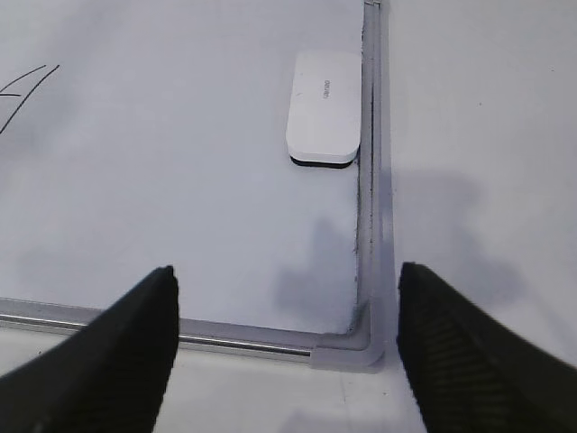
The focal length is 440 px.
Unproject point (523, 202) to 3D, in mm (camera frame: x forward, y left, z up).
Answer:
(367, -192, -2)

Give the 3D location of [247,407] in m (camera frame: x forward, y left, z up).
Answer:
(0.282, 0.027, -0.131)

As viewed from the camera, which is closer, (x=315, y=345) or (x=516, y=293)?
(x=315, y=345)

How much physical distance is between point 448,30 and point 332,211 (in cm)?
28.1

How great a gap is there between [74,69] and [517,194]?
0.441 metres

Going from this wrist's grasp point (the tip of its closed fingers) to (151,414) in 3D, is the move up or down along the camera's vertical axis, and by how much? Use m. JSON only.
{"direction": "down", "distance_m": 0.023}

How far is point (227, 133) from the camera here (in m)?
0.407

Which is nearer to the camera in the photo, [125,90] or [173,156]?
[173,156]

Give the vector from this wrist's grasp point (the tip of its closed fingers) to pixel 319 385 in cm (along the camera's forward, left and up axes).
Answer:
(16.8, -2.0, -9.5)

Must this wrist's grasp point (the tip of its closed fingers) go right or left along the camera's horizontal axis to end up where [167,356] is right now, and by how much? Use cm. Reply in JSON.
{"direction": "left", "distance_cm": 2.9}

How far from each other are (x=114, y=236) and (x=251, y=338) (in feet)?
0.454

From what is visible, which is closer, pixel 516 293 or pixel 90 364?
pixel 90 364

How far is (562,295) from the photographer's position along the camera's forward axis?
1.057 feet

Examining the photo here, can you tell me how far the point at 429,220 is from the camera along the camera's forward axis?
0.358m

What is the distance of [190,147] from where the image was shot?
398 mm

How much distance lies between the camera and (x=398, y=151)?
398mm

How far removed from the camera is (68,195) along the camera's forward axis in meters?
0.370

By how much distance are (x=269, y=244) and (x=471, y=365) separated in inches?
10.53

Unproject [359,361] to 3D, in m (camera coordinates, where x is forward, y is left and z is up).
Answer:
(0.282, -0.044, -0.102)

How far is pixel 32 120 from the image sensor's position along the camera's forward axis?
418 mm

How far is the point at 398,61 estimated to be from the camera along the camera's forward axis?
1.531 feet

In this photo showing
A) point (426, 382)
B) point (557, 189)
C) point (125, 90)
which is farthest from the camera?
point (125, 90)

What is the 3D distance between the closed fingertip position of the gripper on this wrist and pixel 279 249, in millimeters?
218

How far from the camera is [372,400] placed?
0.932ft

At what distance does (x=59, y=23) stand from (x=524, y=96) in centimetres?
50.3

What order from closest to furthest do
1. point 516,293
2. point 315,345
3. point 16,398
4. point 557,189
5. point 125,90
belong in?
point 16,398, point 315,345, point 516,293, point 557,189, point 125,90
